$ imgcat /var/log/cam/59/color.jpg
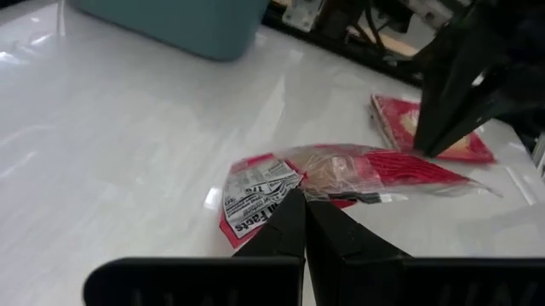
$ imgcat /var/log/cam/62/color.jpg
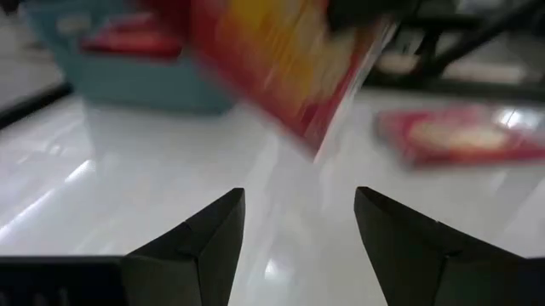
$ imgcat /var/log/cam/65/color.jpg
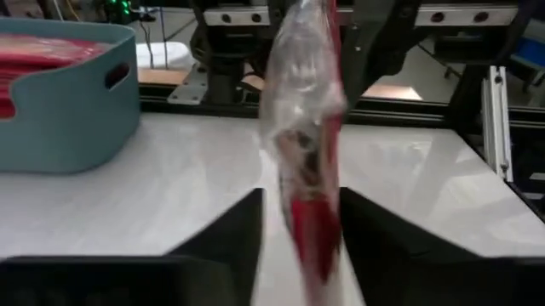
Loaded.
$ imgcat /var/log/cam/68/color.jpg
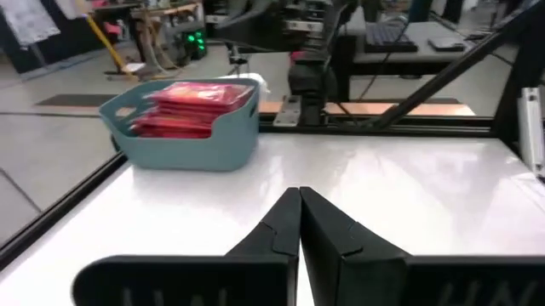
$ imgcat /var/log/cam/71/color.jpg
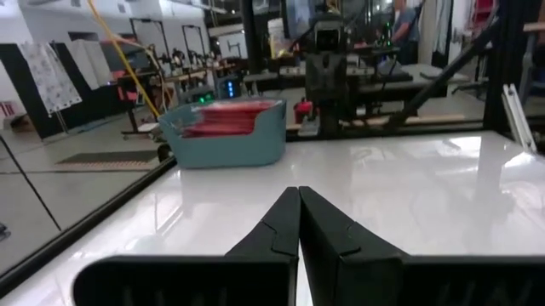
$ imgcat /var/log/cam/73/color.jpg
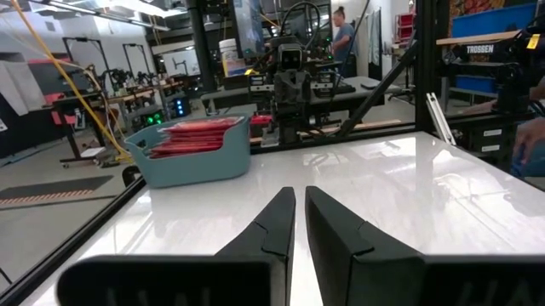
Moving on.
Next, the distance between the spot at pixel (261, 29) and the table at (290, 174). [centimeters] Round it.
76
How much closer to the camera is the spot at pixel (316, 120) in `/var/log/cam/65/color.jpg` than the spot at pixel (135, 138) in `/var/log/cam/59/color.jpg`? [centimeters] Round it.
17
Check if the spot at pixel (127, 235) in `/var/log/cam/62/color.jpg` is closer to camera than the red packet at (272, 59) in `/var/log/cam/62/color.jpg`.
no
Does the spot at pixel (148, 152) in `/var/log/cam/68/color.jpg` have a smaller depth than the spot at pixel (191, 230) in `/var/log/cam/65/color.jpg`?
no
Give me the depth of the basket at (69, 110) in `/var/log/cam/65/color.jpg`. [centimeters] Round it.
26
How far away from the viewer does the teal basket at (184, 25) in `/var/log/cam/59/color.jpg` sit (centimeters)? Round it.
31
